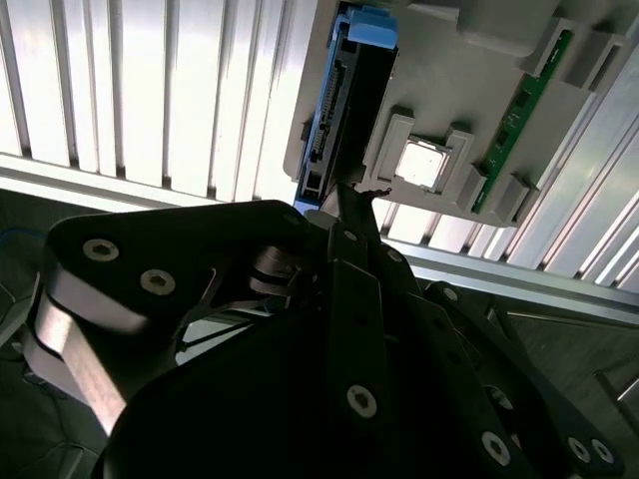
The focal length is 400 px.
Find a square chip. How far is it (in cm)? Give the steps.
Pixel: (416, 164)
Edges: (414, 183), (429, 144)
Size in pixels = sqrt((429 - 414)^2 + (183 - 144)^2) = 42 px
Real size: about 3.2 cm
Depth = focal length * real size / size in pixels = 400 * 3.2 / 42 = 30.5 cm
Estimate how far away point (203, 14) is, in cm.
27.3
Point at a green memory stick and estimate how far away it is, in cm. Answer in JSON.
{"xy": [531, 98], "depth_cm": 26.6}
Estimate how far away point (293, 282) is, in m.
0.112
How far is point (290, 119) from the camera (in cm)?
31.0
